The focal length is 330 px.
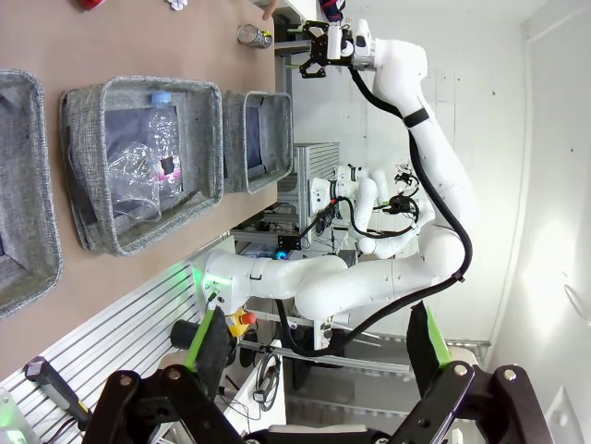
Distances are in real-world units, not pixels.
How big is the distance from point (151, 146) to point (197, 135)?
0.131m

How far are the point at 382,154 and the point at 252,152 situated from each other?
285.6 centimetres

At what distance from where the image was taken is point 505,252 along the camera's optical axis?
3.240 meters

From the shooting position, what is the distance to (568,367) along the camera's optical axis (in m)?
1.630

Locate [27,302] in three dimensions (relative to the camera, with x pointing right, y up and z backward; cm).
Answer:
(-26.2, -7.3, -24.0)

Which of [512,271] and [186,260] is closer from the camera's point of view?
[186,260]

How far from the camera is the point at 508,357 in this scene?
9.392 ft

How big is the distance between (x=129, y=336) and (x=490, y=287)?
378.8cm

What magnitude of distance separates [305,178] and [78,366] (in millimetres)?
1603

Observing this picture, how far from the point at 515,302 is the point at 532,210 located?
0.988 metres

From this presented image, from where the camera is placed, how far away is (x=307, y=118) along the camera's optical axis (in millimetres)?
3635

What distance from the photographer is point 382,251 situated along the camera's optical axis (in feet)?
6.068

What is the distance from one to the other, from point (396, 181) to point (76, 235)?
2681 millimetres

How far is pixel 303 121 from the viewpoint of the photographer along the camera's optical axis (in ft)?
12.013

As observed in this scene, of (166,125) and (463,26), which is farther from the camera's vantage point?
(463,26)

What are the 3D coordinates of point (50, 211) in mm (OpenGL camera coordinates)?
(-250, 16, -271)

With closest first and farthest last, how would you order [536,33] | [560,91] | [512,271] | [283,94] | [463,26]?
[283,94]
[560,91]
[536,33]
[463,26]
[512,271]

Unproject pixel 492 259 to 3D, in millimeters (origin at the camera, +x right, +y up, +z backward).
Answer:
(2161, -358, -3316)

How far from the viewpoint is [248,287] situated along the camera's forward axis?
0.906 metres

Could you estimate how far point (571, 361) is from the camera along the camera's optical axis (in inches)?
63.47

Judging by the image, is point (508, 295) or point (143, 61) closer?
point (143, 61)

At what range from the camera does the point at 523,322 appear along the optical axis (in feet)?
8.806

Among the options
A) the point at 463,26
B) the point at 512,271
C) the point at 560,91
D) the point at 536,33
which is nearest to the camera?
the point at 560,91
